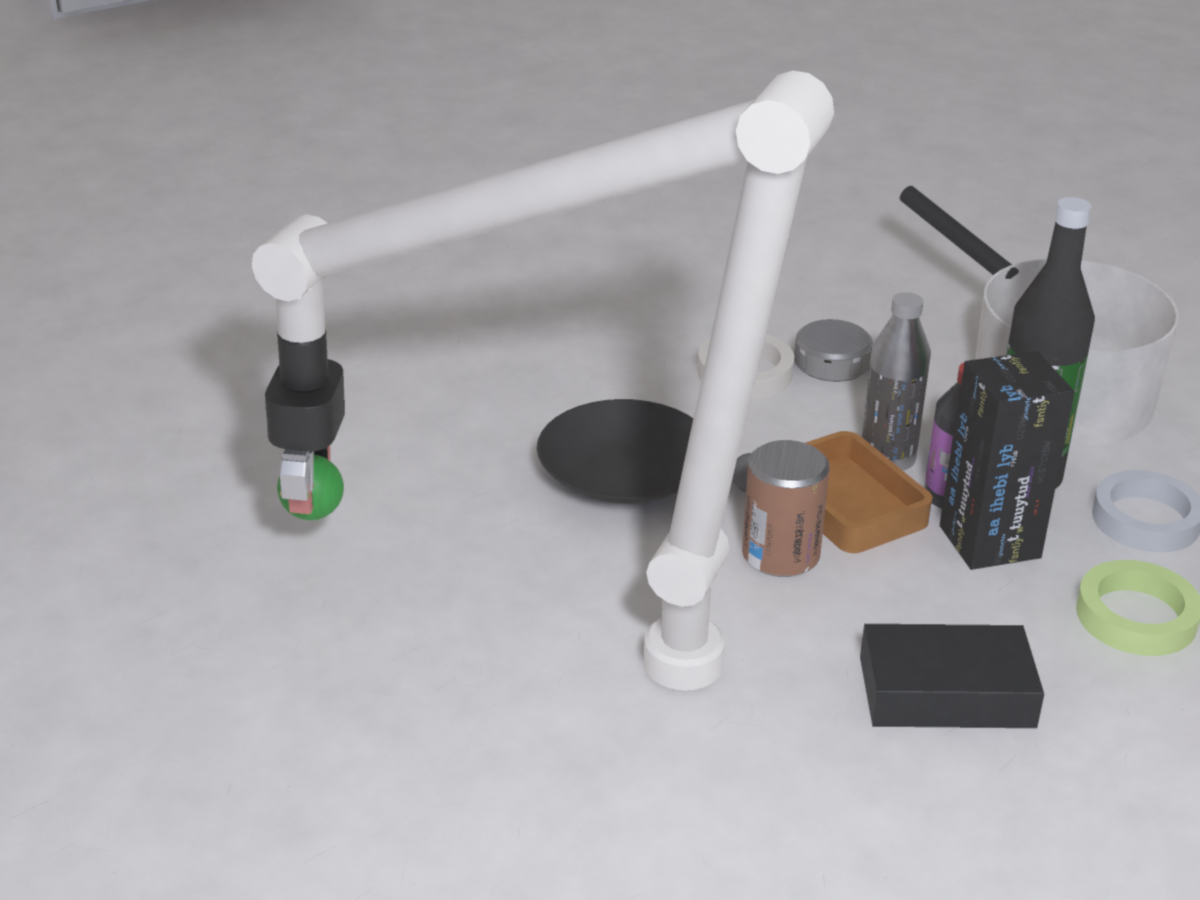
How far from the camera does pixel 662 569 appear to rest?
4.585ft

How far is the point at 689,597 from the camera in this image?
55.20 inches

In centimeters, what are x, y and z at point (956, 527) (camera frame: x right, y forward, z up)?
(33.8, 161.8, -7.4)

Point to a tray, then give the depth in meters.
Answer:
[868,495], 1.694 meters

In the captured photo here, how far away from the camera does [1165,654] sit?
1505 mm

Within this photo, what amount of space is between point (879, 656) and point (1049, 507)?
261 mm

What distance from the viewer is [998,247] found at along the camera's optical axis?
2140mm

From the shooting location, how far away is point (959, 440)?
1.58 metres

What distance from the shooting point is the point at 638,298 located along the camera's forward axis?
2.02 meters

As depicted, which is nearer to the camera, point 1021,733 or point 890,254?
point 1021,733

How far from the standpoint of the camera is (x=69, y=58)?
262.5 cm

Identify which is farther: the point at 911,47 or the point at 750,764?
the point at 911,47

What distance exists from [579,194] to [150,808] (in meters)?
0.59

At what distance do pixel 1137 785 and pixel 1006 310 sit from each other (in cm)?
66.5

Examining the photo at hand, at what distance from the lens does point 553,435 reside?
68.41 inches

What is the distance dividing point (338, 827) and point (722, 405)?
443 mm

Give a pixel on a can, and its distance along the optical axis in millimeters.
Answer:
(833, 350), 1861 millimeters

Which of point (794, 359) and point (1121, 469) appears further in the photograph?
point (794, 359)

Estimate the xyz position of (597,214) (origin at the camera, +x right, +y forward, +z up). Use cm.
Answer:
(-0.3, 220.4, 30.5)
